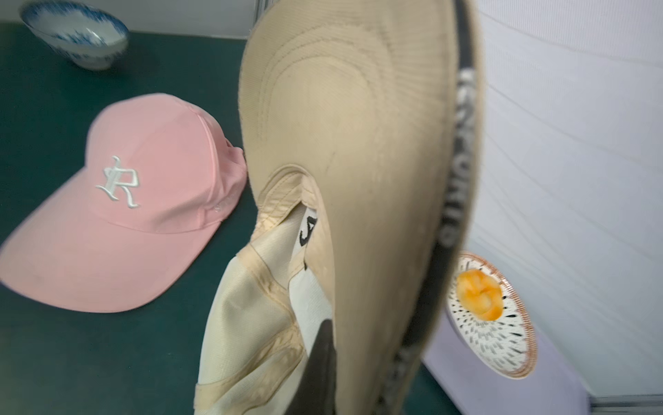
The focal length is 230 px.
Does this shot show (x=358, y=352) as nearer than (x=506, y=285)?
Yes

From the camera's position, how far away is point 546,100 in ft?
1.282

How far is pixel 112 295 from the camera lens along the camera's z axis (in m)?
0.249

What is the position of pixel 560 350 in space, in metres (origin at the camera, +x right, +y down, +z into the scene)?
(0.466, 0.290, 0.487)

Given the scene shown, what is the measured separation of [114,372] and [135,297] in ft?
0.210

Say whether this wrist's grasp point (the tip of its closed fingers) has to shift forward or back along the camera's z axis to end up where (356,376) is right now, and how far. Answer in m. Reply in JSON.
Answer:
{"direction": "back", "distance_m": 0.033}

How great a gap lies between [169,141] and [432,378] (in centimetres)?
47.1

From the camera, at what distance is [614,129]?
1.152ft

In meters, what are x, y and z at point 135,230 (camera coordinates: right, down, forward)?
(-0.238, 0.031, 0.271)

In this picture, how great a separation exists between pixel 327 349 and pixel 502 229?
21.50 inches

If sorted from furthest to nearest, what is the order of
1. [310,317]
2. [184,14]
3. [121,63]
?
[184,14] > [121,63] > [310,317]

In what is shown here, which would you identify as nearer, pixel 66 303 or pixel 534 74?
pixel 66 303

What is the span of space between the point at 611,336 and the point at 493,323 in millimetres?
208

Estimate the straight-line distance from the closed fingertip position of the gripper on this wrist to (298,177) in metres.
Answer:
0.078

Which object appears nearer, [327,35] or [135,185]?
[327,35]

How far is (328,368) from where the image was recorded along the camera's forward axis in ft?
0.233

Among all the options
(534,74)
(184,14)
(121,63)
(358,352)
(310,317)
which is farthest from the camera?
(184,14)

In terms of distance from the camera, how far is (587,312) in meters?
0.438

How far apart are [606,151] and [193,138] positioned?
0.597 metres

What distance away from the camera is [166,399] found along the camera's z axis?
9.01 inches

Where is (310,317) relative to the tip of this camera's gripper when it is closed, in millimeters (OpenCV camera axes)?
(-14, 2, 19)

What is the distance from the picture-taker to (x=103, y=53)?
0.392 meters

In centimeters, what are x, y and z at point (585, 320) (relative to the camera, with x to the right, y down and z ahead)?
(47.3, 21.1, 44.5)

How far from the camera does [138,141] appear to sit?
0.250 metres

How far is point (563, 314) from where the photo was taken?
46.7 centimetres

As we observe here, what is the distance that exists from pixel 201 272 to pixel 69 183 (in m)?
0.191

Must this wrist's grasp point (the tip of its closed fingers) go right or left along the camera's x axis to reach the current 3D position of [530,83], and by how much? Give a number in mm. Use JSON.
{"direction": "right", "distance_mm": 328}
